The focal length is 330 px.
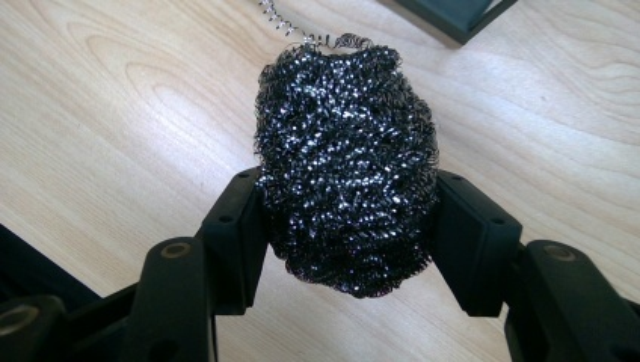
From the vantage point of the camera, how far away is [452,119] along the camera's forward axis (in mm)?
182

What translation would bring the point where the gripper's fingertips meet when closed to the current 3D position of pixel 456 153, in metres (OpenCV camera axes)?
(0.068, -0.022, 0.071)

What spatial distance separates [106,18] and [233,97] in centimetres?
9.2

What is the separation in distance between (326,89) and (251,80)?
0.136 metres

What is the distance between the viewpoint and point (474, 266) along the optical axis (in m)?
0.071

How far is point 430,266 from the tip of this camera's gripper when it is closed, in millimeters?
107

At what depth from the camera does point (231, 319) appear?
20.9 centimetres

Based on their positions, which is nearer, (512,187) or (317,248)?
(317,248)

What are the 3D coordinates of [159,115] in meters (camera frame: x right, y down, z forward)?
(-0.098, -0.040, 0.200)

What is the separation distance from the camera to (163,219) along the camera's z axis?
0.207 m

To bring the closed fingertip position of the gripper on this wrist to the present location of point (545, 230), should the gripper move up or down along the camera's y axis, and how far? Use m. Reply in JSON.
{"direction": "down", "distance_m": 0.021}

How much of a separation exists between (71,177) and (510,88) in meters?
0.271

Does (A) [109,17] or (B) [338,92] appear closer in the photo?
(B) [338,92]

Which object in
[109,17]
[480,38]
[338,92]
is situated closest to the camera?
[338,92]

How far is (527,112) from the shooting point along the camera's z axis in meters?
0.177

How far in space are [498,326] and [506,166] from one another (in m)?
0.094

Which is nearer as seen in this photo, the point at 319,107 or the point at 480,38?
the point at 319,107

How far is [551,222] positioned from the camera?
182 mm

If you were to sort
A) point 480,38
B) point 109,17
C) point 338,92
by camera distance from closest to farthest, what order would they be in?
point 338,92 < point 480,38 < point 109,17

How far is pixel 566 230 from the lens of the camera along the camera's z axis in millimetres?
181

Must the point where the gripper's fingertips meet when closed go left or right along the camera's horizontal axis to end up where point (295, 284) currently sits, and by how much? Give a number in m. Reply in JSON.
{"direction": "left", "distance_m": 0.024}

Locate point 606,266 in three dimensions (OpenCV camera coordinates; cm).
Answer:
(16.0, 4.8, 18.1)

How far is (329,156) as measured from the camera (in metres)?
0.068

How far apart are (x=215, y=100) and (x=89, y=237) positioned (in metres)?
0.125

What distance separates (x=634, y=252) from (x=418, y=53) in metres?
0.161

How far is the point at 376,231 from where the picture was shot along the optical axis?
70 millimetres

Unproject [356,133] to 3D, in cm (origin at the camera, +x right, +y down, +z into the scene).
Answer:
(0.8, -1.0, 6.8)
